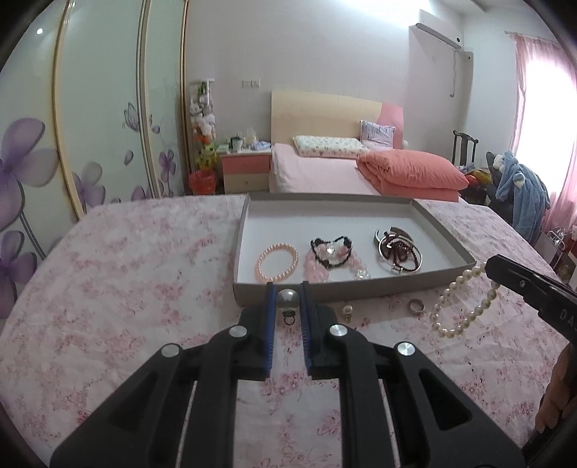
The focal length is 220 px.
Query: How far away from the viewer does the nightstand at pixel (247, 167) sit in m? Answer in JSON.
Result: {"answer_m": 1.92}
Query: How far away from the viewer does point (273, 117) sit in m? Answer in JSON.
Result: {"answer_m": 1.95}
Query: How far away from the viewer does the bedspread at pixel (126, 288) sit in m? Answer in JSON.
Result: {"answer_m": 0.22}
Query: How far away from the viewer does the grey cardboard tray at pixel (325, 292) sit in m? Answer in JSON.
Result: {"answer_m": 0.21}
Query: How far away from the viewer does the orange quilt at pixel (411, 173) sit in m? Answer in JSON.
Result: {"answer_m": 1.13}
Query: How far away from the viewer does point (320, 93) sit in m? Answer in JSON.
Result: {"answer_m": 1.87}
